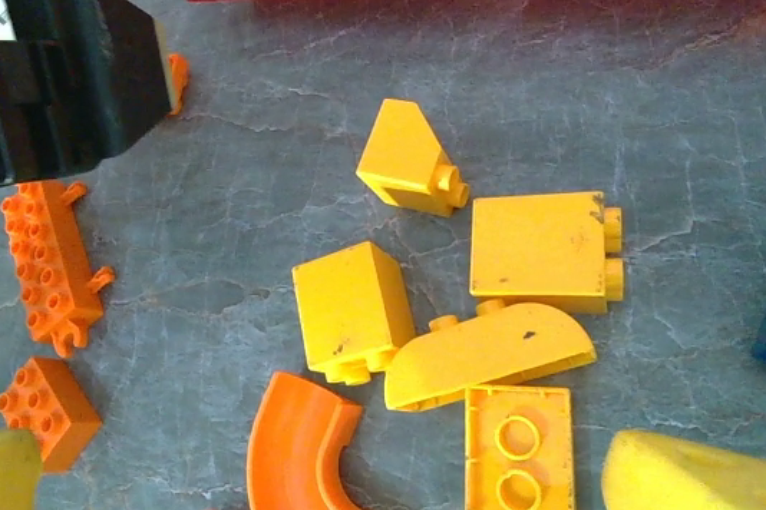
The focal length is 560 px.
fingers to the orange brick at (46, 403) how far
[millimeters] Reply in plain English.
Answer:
approx 218mm
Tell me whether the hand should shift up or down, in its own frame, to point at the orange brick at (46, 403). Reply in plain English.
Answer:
Move down.
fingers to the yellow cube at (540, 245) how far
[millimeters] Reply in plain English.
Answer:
approx 106mm
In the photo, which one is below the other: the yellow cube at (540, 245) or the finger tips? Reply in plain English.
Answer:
In the photo, the finger tips are below the yellow cube at (540, 245).
